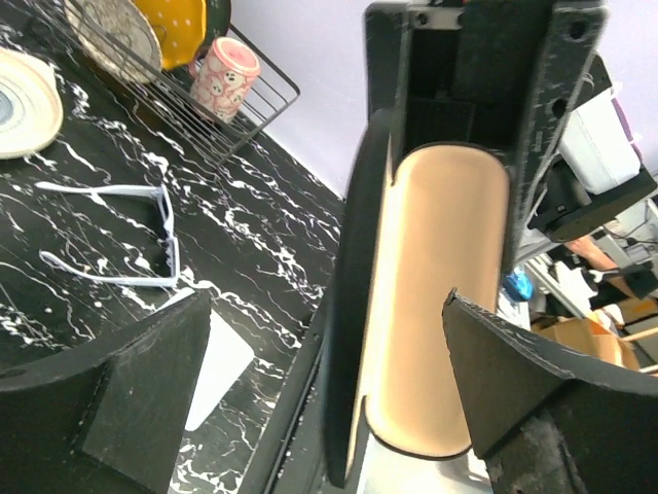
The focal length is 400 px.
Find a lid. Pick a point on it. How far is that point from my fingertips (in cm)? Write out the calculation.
Where the fingertips would meet: at (325, 302), depth ~ 14.9 cm
Lid: at (239, 57), depth ~ 66.3 cm
Ahead = object depth - fingertip depth = 66.3 - 14.9 = 51.4 cm
Right of the fingertips ~ -15.0 cm
Down from the fingertips ~ -34.1 cm
Straight-line distance = sqrt(ahead**2 + right**2 + down**2) = sqrt(51.4**2 + (-15.0)**2 + (-34.1)**2) = 63.5 cm
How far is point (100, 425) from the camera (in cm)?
7.8
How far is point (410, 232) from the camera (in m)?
0.206
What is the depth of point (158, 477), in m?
0.106
